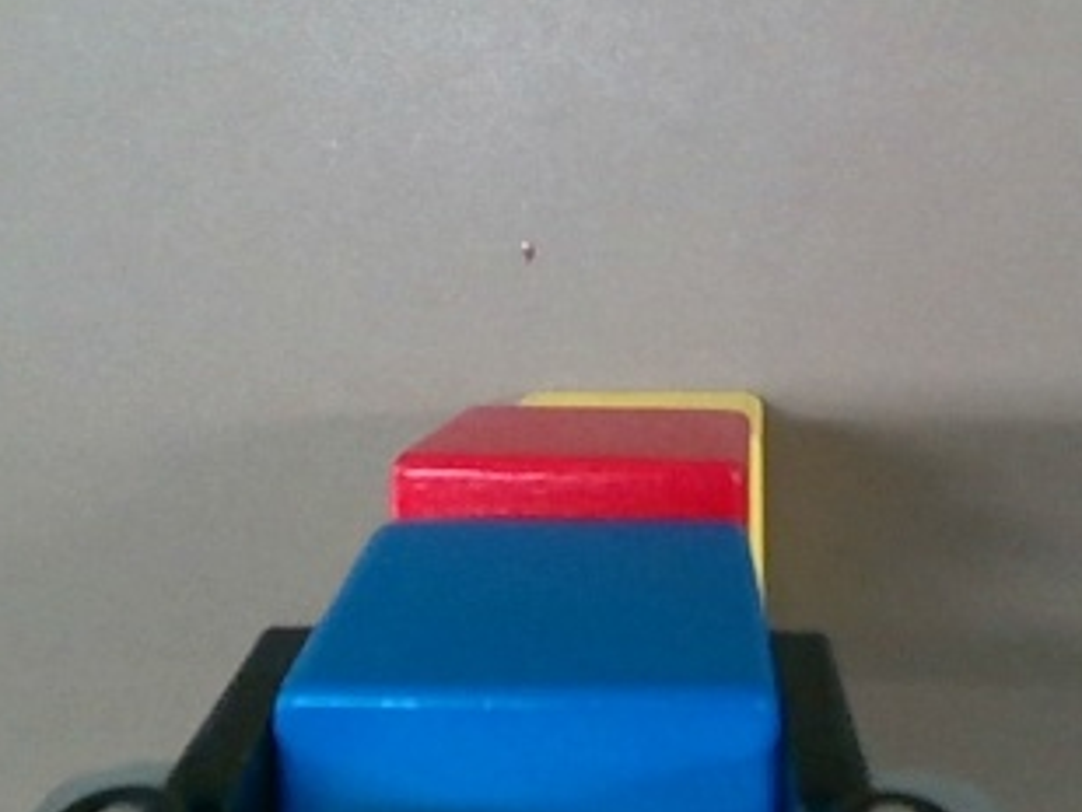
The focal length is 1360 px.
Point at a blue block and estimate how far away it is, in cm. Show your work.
Position in the image: (530, 715)
Opposite edges: (281, 785), (775, 785)
Apparent span = 775 - 281 = 494 px
Actual span ≈ 4.5 cm
Depth = focal length * actual span / apparent span = 1360 * 4.5 / 494 = 12.4 cm
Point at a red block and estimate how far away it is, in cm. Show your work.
Position in the image: (498, 463)
Opposite edges: (397, 461), (747, 469)
Apparent span = sqrt((747 - 397)^2 + (469 - 461)^2) = 350 px
Actual span ≈ 4.8 cm
Depth = focal length * actual span / apparent span = 1360 * 4.8 / 350 = 18.7 cm
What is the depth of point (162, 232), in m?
0.287
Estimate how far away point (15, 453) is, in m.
0.290
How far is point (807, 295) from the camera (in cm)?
27.8
